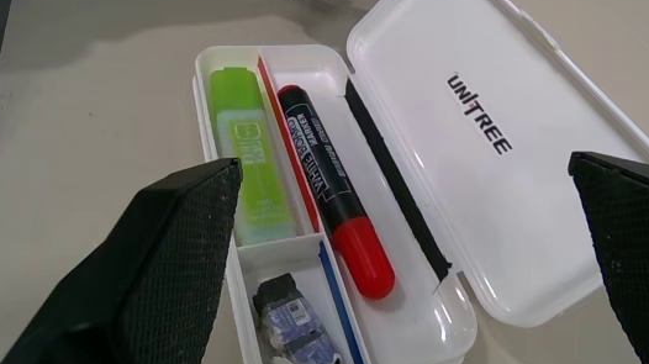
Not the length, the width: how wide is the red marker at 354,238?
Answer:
17 millimetres
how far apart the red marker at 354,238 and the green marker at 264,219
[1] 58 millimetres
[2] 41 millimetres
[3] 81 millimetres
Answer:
2
